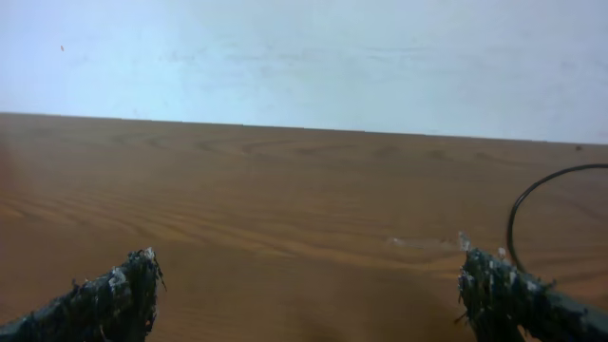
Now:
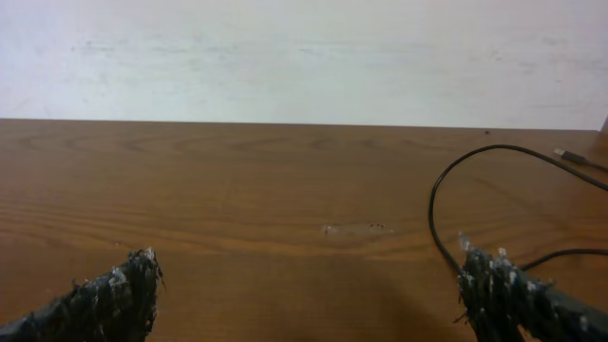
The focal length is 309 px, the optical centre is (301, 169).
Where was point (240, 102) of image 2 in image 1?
[306, 108]
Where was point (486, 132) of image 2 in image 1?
[578, 148]
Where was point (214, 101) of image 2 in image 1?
[281, 106]
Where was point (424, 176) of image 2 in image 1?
[501, 193]
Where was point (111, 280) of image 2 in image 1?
on the gripper
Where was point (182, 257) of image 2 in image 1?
[251, 256]
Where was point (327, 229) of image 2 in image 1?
[394, 241]
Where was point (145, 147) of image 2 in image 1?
[217, 149]
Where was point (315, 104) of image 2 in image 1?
[382, 113]
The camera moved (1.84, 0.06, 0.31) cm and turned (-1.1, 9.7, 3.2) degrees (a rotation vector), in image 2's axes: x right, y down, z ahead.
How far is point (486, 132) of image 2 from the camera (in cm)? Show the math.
Same point in image 1: (578, 148)
Lens distortion: small
With the camera's turn undone = (578, 148) rotated by (1.1, -9.7, -3.2) degrees = (494, 133)
Shift in x = 494 - 486 = 8 px, too small to triangulate
Depth by eye ~ 58.9 cm
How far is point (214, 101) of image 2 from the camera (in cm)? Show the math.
Same point in image 1: (281, 106)
Lens distortion: small
With the camera's turn undone = (281, 106) rotated by (1.1, -9.7, -3.2) degrees = (223, 101)
Shift in x = 223 - 214 = 9 px, too small to triangulate
Depth by eye ~ 60.2 cm
